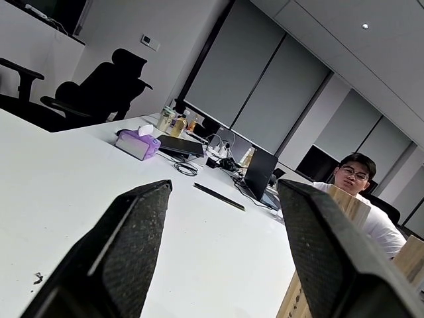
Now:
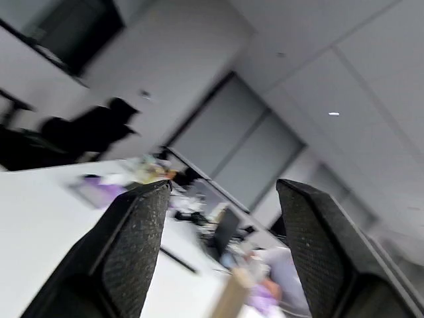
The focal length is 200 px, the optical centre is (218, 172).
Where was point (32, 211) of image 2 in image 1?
[84, 166]
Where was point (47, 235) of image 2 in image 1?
[106, 185]
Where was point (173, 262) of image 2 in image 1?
[219, 202]
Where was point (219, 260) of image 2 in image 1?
[258, 198]
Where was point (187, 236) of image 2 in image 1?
[223, 180]
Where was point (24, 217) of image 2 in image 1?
[80, 172]
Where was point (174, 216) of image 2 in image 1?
[206, 163]
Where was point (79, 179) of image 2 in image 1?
[114, 135]
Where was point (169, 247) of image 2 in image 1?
[212, 190]
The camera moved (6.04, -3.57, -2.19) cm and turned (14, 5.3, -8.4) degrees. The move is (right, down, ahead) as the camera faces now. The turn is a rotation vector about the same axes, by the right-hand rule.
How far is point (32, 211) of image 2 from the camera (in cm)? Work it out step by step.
Match in image 1: (84, 166)
Lens distortion: small
Without the rotation = (84, 166) rotated by (-14, -5.3, 8.4) degrees = (53, 194)
Parallax in x = 53 - 32 = 21 px
Pixels from centre = 53 - 218 = -165 px
Depth = (focal length × move right - pixels from centre × move ahead) / parallax = (200 × 6.04 - (-165) × (-2.19)) / 21 = (1208 - 361.35) / 21 = 846.65 / 21 = 40.3 cm
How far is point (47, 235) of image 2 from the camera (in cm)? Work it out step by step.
Match in image 1: (106, 185)
Lens distortion: small
Without the rotation = (106, 185) rotated by (-14, -5.3, 8.4) degrees = (71, 218)
Parallax in x = 71 - 47 = 24 px
Pixels from centre = 71 - 218 = -147 px
Depth = (focal length × move right - pixels from centre × move ahead) / parallax = (200 × 6.04 - (-147) × (-2.19)) / 24 = (1208 - 321.93) / 24 = 886.07 / 24 = 36.9 cm
